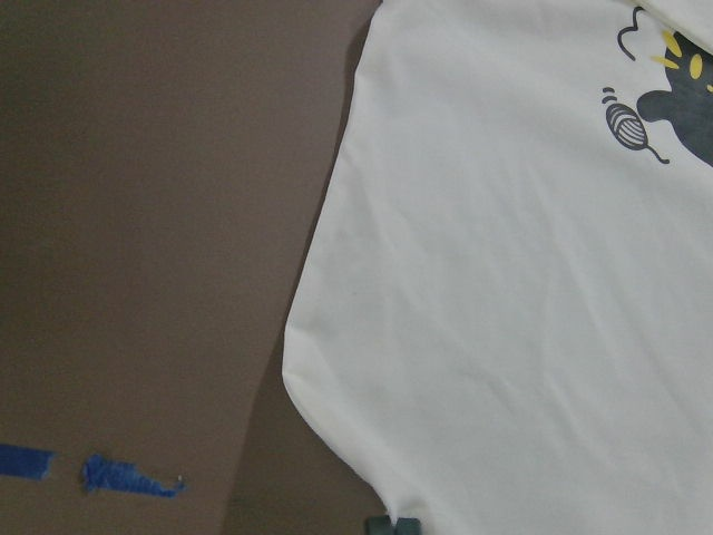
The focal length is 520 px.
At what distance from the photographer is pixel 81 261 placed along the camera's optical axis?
200mm

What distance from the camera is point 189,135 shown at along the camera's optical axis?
22.1 centimetres

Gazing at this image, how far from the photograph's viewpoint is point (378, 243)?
238mm

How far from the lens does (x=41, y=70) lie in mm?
207

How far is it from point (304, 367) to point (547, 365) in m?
0.122

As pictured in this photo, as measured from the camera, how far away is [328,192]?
0.235 m

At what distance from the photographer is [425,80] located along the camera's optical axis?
25.9cm

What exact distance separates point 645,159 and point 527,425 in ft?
0.556

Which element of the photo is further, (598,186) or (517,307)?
(598,186)

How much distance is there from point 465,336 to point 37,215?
18.7 centimetres

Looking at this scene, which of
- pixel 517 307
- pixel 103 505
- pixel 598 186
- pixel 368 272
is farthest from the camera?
pixel 598 186

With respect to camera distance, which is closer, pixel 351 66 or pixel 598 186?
pixel 351 66

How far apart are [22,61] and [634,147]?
1.005 feet

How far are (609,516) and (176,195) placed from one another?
0.252m

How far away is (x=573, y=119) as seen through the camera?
0.936 ft

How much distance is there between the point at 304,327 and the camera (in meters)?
0.222

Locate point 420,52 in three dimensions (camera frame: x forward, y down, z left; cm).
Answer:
(26.1, -10.9, -3.2)

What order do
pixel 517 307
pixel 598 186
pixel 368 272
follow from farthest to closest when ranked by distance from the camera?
pixel 598 186
pixel 517 307
pixel 368 272

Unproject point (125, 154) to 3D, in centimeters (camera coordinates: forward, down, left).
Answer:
(21.1, -4.7, 9.5)

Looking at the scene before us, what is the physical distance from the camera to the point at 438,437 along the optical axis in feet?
0.762

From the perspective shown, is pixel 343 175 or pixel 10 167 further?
pixel 343 175

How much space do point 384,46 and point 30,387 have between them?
213 millimetres

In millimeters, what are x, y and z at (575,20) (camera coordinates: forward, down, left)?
(295, -143, -125)
